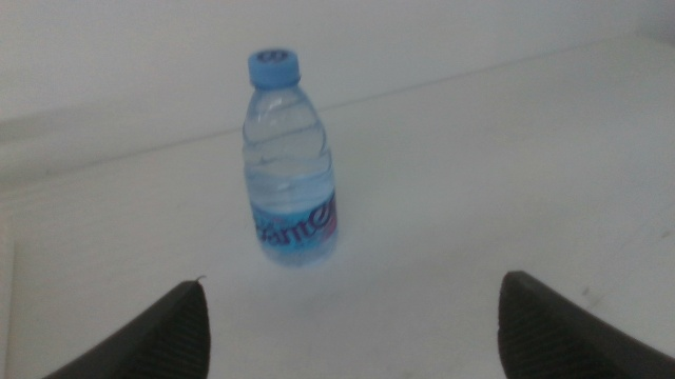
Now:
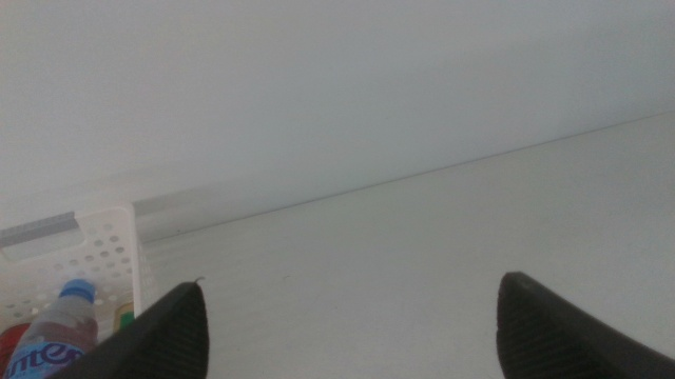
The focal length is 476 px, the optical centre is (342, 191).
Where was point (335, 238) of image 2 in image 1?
[242, 165]
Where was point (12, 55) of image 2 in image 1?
out of view
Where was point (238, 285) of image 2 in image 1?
[112, 220]
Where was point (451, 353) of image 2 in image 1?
[386, 260]
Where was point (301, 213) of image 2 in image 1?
[201, 146]
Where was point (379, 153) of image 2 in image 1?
hidden
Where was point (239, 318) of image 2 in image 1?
[108, 253]
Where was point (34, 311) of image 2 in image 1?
out of view
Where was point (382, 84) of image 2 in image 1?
out of view
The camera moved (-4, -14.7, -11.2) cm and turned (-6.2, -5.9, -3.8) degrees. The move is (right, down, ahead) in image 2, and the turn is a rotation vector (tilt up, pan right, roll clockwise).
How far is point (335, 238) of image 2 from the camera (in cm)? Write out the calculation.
Match in image 1: (242, 165)
Lens distortion: small
Corrected for the turn = (242, 165) rotated by (6.2, 5.9, 3.8) degrees = (295, 109)
Shift in y = 109 - 238 = -129 px
Pixels from centre = 109 - 191 = -82 px
Depth = (focal length * move down - pixels from centre * move ahead) / shift = (476 * (-14.7) - (-82) * (-11.2)) / (-129) = (-6997.2 - 918.4) / (-129) = -7915.6 / (-129) = 61.4 cm
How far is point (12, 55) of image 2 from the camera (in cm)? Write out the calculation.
Match in image 1: out of view, so can't triangulate
Estimated depth ≈ 44.4 cm
